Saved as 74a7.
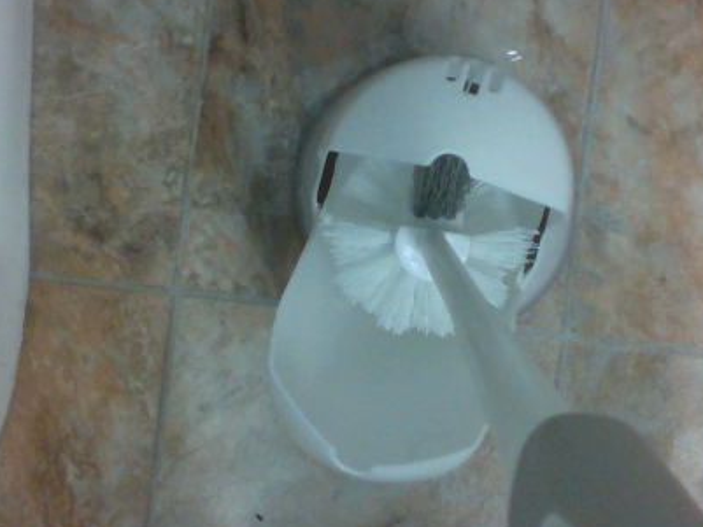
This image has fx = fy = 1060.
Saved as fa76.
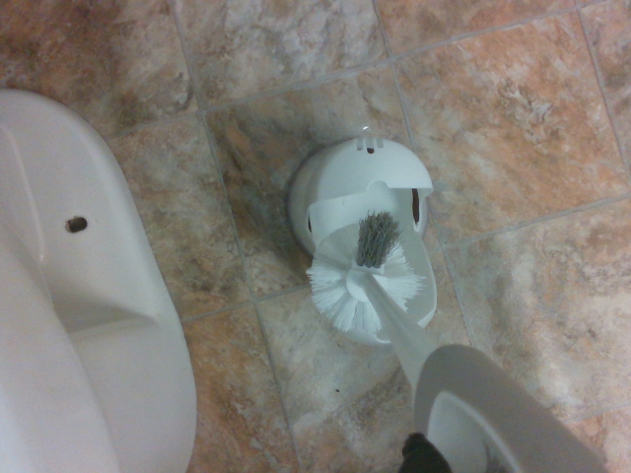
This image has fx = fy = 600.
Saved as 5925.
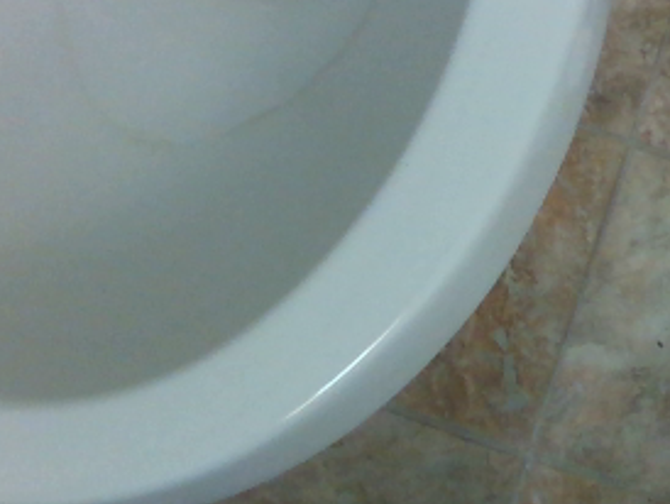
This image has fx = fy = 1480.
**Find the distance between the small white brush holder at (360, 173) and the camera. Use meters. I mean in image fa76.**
From the lens, the small white brush holder at (360, 173) is about 0.424 meters away.

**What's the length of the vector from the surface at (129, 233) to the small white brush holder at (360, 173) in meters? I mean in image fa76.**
Measured in 3D, the distance from the surface at (129, 233) to the small white brush holder at (360, 173) is 0.272 meters.

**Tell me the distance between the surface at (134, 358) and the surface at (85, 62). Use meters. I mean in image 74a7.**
The surface at (85, 62) lies at a distance from the surface at (134, 358) of about 0.155 meters.

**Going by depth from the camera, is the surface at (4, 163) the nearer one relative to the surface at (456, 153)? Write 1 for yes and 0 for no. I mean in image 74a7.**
0

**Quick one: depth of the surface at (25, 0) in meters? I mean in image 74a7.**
Measured from the camera, the surface at (25, 0) is 0.537 meters away.

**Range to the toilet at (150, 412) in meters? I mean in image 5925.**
The toilet at (150, 412) is at a depth of 0.514 meters.

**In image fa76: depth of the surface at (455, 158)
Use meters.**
Along the camera's viewing axis, the surface at (455, 158) is 0.605 meters out.

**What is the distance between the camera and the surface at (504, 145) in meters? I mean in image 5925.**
The depth at the surface at (504, 145) is 0.506 meters.

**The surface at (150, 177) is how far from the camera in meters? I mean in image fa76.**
The depth at the surface at (150, 177) is 0.606 meters.

